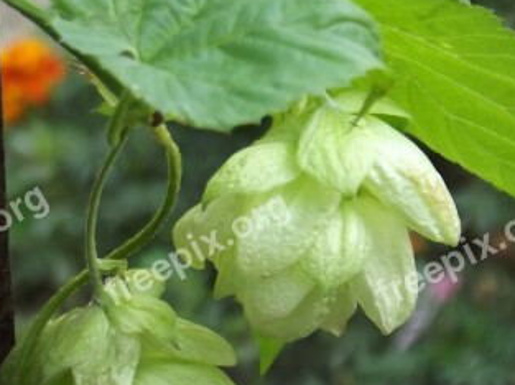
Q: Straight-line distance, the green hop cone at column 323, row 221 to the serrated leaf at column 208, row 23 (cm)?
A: Around 3.1cm.
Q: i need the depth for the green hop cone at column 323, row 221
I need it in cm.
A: Around 27.2cm.
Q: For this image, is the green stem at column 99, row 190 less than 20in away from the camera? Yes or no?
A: Yes.
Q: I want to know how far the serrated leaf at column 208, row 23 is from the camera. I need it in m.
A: Around 0.264m.
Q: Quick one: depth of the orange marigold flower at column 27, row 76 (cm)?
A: Around 90.9cm.
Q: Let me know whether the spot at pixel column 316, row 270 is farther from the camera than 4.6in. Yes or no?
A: Yes.
